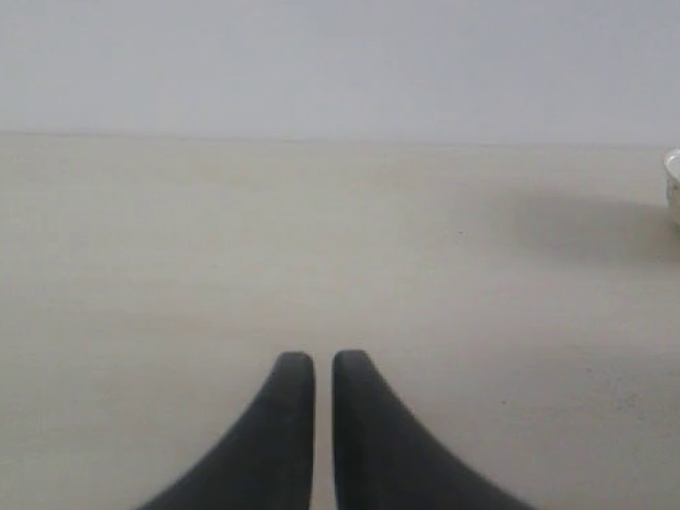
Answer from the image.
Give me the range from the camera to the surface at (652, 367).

~418 mm

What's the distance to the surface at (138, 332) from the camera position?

~423 mm

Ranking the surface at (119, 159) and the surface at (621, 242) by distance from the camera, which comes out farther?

The surface at (119, 159)

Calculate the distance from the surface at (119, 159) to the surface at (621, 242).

~457 mm

